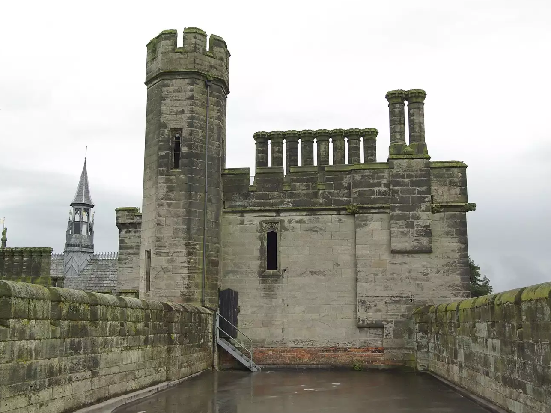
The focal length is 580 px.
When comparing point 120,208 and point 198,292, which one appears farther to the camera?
point 120,208

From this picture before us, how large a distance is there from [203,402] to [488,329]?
14.7 feet

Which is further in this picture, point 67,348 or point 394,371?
point 394,371

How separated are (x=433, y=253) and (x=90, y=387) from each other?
10.7m

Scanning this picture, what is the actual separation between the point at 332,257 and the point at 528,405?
966cm

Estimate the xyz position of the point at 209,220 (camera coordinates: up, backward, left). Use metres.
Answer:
(-0.38, -15.92, 1.81)

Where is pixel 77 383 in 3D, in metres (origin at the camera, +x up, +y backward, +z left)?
(-2.36, -7.66, 2.63)

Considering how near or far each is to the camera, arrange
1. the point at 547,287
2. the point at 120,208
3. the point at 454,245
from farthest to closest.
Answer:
the point at 120,208
the point at 454,245
the point at 547,287

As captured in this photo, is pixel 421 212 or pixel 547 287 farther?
pixel 421 212

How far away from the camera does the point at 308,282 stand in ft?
53.7

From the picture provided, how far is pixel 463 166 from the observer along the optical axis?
16596 millimetres

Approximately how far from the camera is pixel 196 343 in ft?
45.3

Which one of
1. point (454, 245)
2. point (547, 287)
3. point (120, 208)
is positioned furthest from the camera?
point (120, 208)

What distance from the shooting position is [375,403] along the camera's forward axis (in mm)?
9224

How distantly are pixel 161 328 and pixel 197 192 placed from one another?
529cm

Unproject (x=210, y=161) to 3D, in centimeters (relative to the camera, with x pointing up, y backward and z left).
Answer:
(127, -1622, 181)

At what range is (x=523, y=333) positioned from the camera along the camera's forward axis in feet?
23.1

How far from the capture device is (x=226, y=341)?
1596 cm

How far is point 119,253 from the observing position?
831 inches

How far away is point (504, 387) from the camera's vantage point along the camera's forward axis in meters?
7.88

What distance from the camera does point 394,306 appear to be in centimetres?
1594

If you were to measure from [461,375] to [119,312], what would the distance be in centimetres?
619

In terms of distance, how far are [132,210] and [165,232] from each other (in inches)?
242
